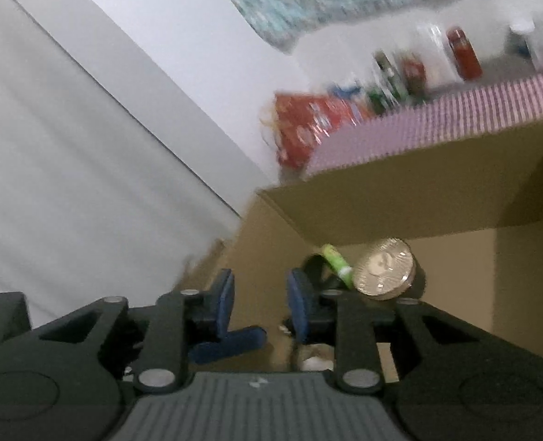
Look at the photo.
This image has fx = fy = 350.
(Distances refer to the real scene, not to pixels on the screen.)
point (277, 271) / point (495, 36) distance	132.0 cm
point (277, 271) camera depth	40.3 cm
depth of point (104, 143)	110.3 cm
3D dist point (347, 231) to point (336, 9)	115.5 cm
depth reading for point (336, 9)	116.7 cm
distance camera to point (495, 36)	101.7 cm
